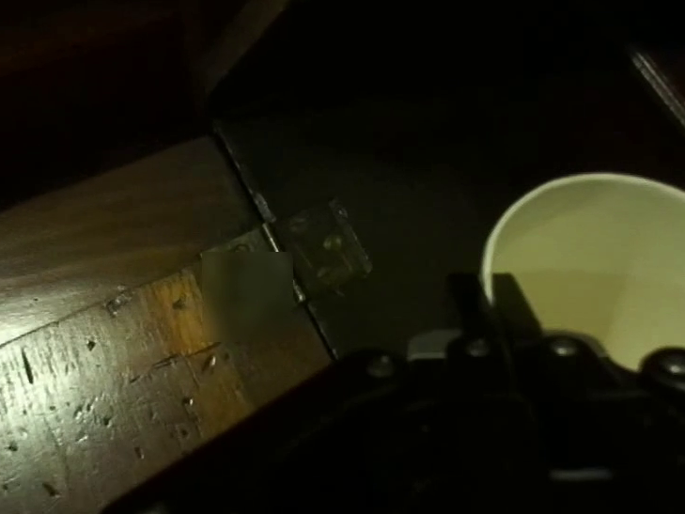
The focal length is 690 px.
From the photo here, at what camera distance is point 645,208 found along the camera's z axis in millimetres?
185

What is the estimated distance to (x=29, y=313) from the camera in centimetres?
29.3

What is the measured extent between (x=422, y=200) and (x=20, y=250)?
18.1cm

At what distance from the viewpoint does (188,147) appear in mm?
331

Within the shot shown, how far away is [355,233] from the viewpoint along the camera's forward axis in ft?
1.038

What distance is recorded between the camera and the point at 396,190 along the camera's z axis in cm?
32.8

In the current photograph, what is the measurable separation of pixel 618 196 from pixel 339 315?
144 mm

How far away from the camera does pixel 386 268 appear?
31.0 cm

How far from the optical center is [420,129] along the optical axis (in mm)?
345

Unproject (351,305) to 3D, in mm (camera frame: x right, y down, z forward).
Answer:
(4, 21, 302)

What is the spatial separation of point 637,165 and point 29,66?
0.733m

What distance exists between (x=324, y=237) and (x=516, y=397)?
8.42 inches

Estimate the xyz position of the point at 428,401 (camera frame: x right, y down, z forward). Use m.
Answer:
(0.015, 0.025, 0.122)

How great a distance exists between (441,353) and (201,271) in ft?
0.627

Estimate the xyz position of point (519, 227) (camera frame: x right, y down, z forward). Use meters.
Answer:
(0.047, -0.008, 0.183)

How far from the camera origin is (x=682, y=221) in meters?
0.183

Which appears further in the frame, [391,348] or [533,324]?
[391,348]

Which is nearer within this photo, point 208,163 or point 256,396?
point 256,396

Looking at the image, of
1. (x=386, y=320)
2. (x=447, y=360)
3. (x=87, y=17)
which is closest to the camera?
(x=447, y=360)

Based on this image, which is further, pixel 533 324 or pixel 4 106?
pixel 4 106

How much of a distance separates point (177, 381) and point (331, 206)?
10.4cm

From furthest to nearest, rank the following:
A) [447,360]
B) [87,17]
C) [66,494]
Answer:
1. [87,17]
2. [66,494]
3. [447,360]

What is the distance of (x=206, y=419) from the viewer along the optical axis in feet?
0.919
